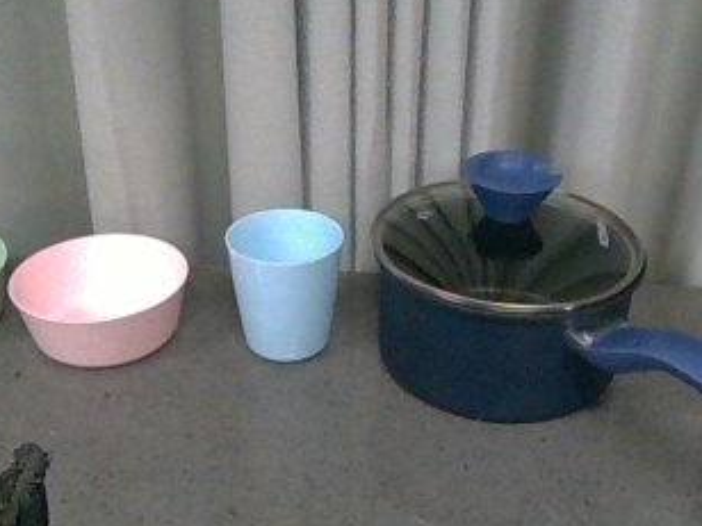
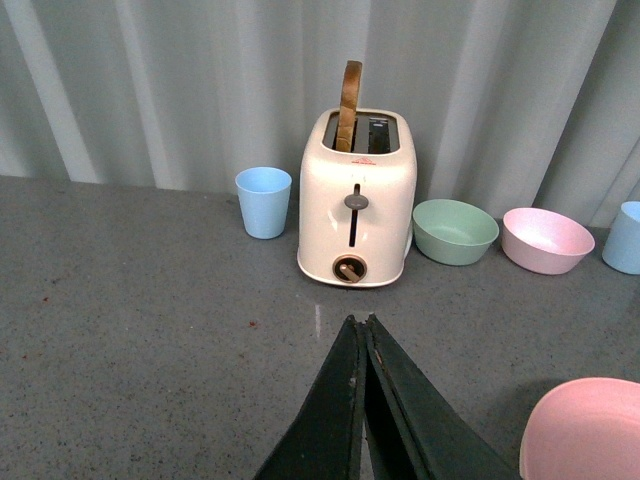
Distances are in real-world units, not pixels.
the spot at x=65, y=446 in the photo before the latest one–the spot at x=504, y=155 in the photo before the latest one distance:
13 in
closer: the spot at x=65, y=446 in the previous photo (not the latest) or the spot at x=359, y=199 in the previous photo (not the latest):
The spot at x=65, y=446 in the previous photo (not the latest)
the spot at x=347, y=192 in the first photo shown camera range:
27 in
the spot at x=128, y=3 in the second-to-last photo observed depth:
24 in
